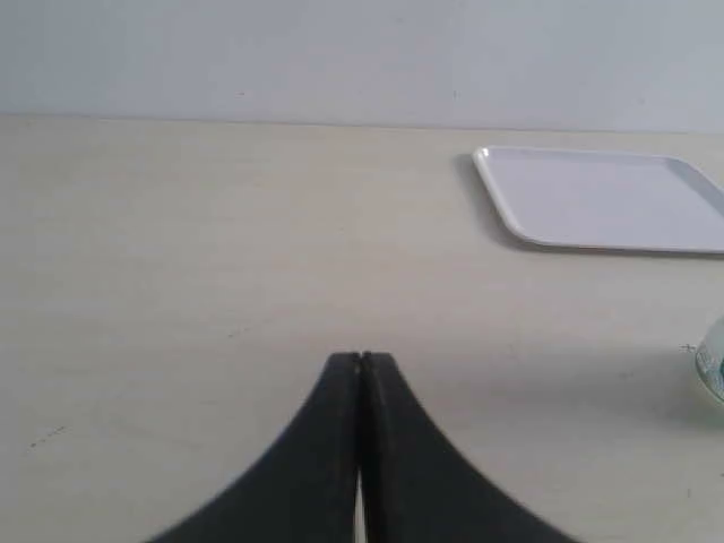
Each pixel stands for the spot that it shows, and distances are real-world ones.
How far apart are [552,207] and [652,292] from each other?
129 millimetres

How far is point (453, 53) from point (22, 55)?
0.461 meters

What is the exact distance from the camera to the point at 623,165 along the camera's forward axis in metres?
0.610

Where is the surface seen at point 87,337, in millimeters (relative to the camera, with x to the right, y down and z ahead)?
(-173, 58, 357)

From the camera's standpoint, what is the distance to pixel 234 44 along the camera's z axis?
60.2cm

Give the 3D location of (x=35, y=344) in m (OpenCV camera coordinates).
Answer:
(-0.202, 0.061, 0.350)

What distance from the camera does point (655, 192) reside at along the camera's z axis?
0.562 metres

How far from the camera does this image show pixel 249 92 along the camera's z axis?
0.634 m

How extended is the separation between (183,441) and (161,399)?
0.034 meters

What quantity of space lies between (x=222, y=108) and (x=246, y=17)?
10.5 cm

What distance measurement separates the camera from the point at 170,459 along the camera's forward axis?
291 mm

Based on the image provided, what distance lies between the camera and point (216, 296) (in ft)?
1.299

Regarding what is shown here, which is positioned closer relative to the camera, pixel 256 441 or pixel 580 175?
pixel 256 441

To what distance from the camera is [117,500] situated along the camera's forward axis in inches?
10.69

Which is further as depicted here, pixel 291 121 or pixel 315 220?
pixel 291 121

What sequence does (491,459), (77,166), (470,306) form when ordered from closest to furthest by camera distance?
(491,459)
(470,306)
(77,166)

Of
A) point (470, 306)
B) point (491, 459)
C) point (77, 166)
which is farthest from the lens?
point (77, 166)

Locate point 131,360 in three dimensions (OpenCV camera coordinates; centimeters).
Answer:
(-14.0, 7.0, 34.3)

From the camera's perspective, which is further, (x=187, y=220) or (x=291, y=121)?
(x=291, y=121)

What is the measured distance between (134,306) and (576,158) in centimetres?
47.8

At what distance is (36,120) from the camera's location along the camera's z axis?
61.7 cm

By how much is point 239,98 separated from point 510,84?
32.0 cm

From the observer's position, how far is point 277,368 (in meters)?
0.345
